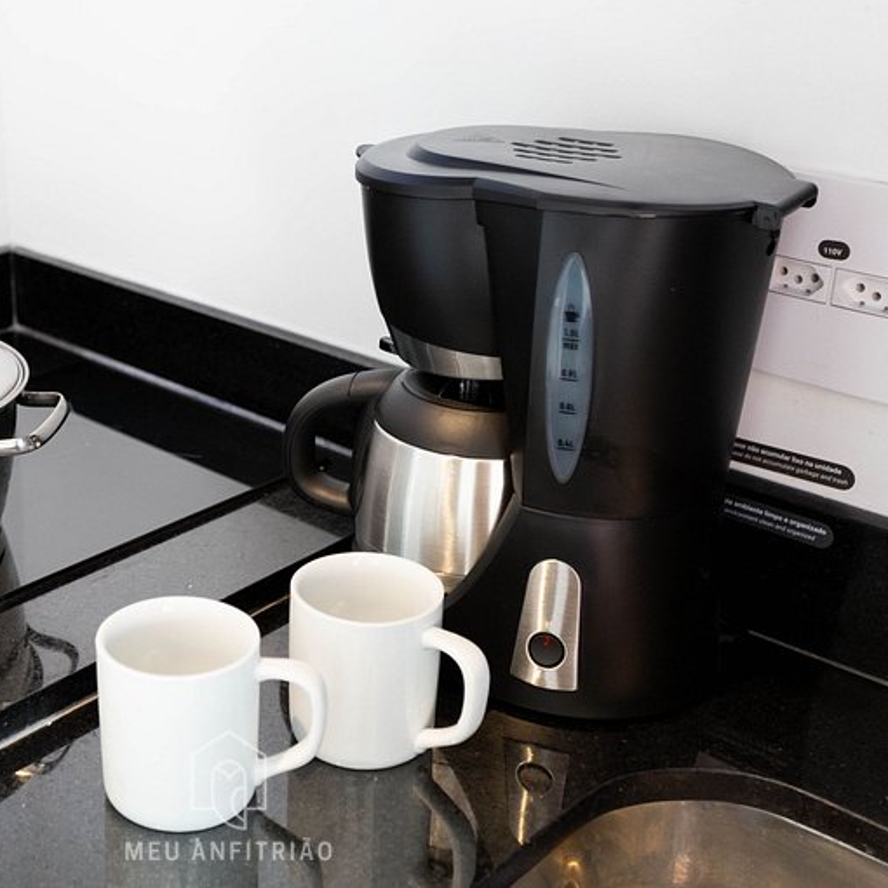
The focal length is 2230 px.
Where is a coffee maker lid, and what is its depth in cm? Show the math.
Position in the image: (584, 171)
Edges: (357, 161), (817, 192)
Span in the image = √((817 - 357)² + (192 - 161)²) = 461 px
True span ≈ 24.3 cm
Depth = focal length · true span / span in the image = 2230 · 24.3 / 461 = 117.5 cm
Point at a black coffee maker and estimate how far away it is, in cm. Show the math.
Position in the image: (558, 392)
Edges: (552, 711), (563, 131)
Span in the image = √((563 - 552)² + (711 - 131)²) = 580 px
True span ≈ 31.3 cm
Depth = focal length · true span / span in the image = 2230 · 31.3 / 580 = 120.3 cm
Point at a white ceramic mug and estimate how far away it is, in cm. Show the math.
Position in the image: (190, 711)
Edges: (178, 596), (201, 829)
Span in the image = √((201 - 178)² + (829 - 596)²) = 234 px
True span ≈ 12.0 cm
Depth = focal length · true span / span in the image = 2230 · 12.0 / 234 = 114.4 cm
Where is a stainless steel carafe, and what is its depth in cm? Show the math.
Position in the image: (411, 464)
Edges: (305, 396), (497, 521)
Span in the image = √((497 - 305)² + (521 - 396)²) = 229 px
True span ≈ 13.1 cm
Depth = focal length · true span / span in the image = 2230 · 13.1 / 229 = 127.6 cm
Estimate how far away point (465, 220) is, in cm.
117.1
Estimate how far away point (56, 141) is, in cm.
175.7
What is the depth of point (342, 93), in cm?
150.2
